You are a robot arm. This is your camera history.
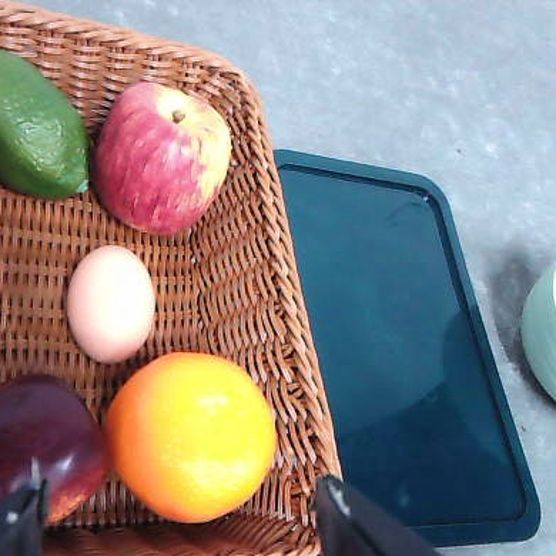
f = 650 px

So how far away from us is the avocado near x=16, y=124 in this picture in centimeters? Approximately 31.6 centimeters.
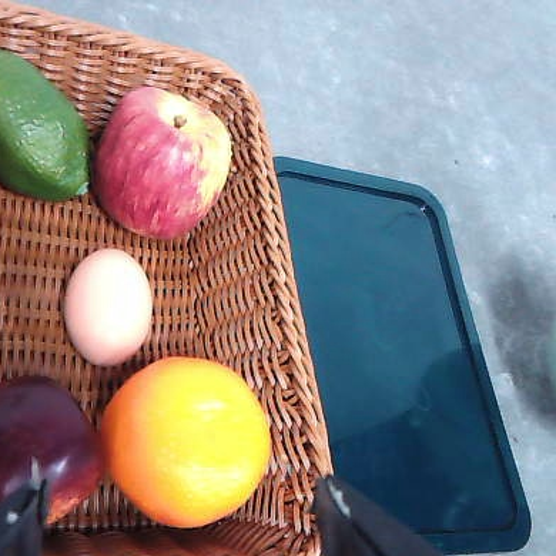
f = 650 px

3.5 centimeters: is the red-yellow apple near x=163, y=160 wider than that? yes
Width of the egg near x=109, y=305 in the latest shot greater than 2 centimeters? yes
